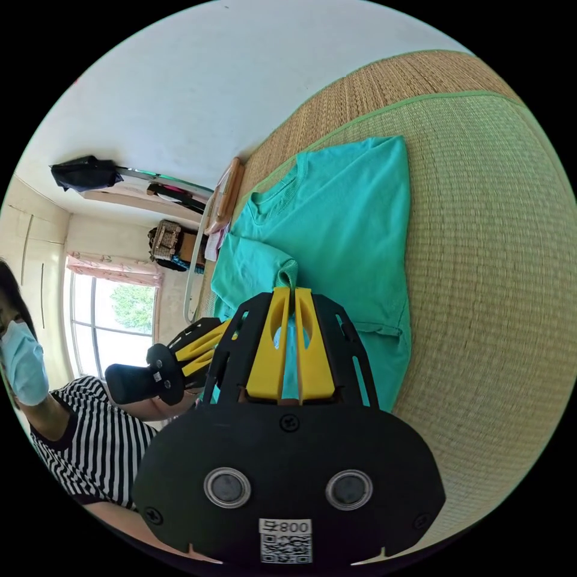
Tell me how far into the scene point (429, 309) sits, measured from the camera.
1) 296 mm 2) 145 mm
2
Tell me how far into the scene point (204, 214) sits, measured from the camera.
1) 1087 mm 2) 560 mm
1
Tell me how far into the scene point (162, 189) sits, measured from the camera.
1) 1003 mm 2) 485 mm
1
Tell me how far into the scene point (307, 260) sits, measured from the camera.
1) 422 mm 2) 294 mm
2
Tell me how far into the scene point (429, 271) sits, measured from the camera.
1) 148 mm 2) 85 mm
1
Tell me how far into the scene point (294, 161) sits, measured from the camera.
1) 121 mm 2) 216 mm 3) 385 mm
3
